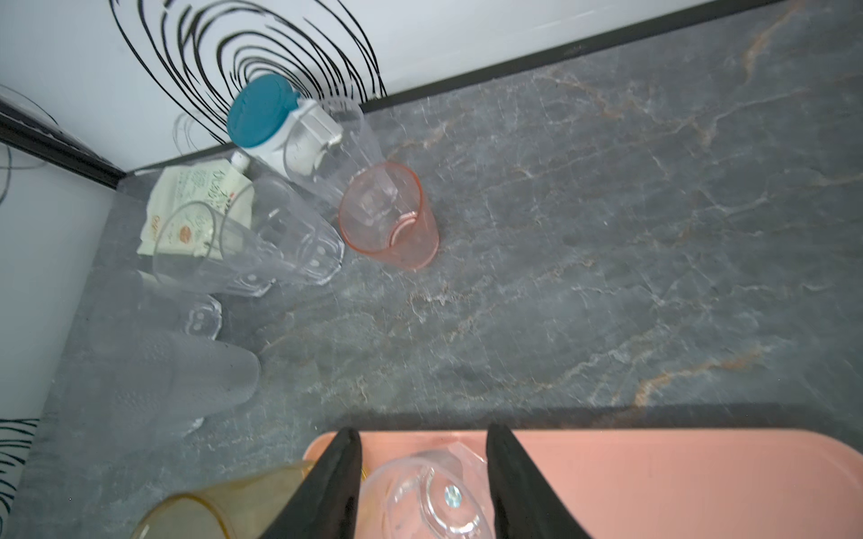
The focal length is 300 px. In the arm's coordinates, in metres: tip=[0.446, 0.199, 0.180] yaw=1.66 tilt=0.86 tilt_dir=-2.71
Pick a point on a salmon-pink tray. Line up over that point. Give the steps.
Salmon-pink tray: at (753, 483)
Going straight down, the gripper lands at: (496, 400)
Error right in the picture: about 0.147 m
Error up in the picture: about -0.040 m
Picture right, in the arm's axes = (cos(yaw), sin(yaw)) = (cos(1.66), sin(1.66)) = (-0.089, 0.996)
Picture up, in the arm's axes = (-sin(yaw), cos(yaw)) = (-0.996, -0.089)
Move = error right * picture right + error up * picture up = 0.147 * (-0.089, 0.996) + (-0.040) * (-0.996, -0.089) = (0.027, 0.150) m
Goal = tip + move = (0.446, 0.199) + (0.027, 0.150) = (0.473, 0.349) m
Length of the move = sqrt(0.027^2 + 0.150^2) = 0.152 m
Lined up to begin with (within 0.02 m)? 0.152 >= 0.02, so no
